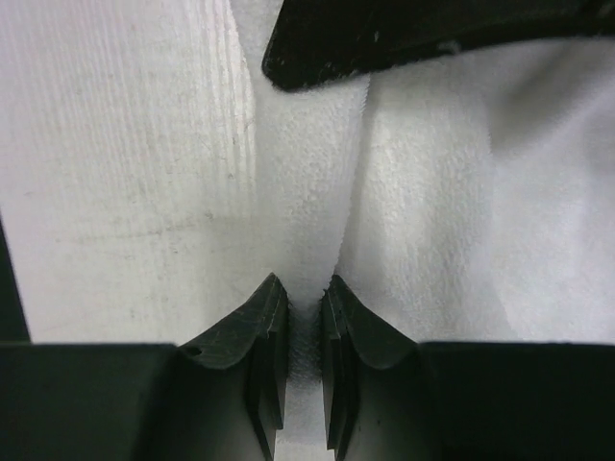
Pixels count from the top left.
Estimate depth: the spot at pixel 609,159.
(A) 0.151 m
(B) 0.074 m
(C) 0.106 m
(A) 0.151 m
What's the range from the camera to the towel at 307,192?
(A) 0.134 m
(B) 0.081 m
(A) 0.134 m
please estimate depth for the spot at pixel 338,62
(A) 0.228 m
(B) 0.106 m
(C) 0.049 m
(D) 0.490 m
(B) 0.106 m
is the spot at pixel 47,321 behind the spot at pixel 395,278 depth-wise
(A) No
(B) Yes
(B) Yes
Any idea how far the spot at pixel 609,159 is from the towel at 307,192?
(A) 0.124 m
(B) 0.057 m
(A) 0.124 m
What's the z-distance of the spot at pixel 247,60 from the camera?
(A) 0.155 m
(B) 0.230 m
(A) 0.155 m
